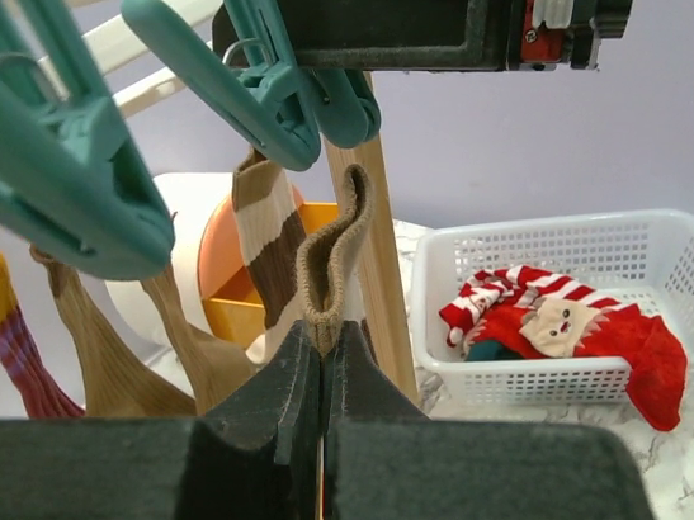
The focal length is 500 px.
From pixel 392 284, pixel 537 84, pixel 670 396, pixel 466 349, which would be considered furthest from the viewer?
pixel 537 84

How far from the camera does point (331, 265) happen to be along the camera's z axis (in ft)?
0.424

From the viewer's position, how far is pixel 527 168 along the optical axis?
759mm

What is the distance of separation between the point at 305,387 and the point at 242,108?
6.0cm

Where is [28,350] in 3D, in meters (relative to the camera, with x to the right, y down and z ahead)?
(-0.239, 0.068, 0.370)

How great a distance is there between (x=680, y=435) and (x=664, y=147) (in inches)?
13.77

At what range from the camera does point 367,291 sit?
357mm

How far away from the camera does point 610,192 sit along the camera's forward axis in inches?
27.29

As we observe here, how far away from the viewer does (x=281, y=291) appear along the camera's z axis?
1.223 feet

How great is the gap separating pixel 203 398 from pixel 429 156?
0.590 meters

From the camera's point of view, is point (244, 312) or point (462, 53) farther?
point (244, 312)

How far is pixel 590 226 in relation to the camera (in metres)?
0.651

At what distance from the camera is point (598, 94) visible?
0.638 metres

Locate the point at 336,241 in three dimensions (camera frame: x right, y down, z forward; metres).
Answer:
(-0.003, -0.005, 0.135)

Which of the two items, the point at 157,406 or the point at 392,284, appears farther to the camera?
the point at 157,406

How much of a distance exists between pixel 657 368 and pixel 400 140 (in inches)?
23.09

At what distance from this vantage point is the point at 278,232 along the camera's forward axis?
0.355 meters

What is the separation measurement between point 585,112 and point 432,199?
12.55 inches

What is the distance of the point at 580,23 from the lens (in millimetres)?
85

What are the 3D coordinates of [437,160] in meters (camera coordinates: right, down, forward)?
(0.156, -0.172, 0.863)

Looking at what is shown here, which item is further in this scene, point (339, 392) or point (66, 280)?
point (66, 280)

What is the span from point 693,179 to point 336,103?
2.148ft

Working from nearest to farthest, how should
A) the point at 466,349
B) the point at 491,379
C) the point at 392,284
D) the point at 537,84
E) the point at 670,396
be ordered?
the point at 392,284 → the point at 670,396 → the point at 491,379 → the point at 466,349 → the point at 537,84
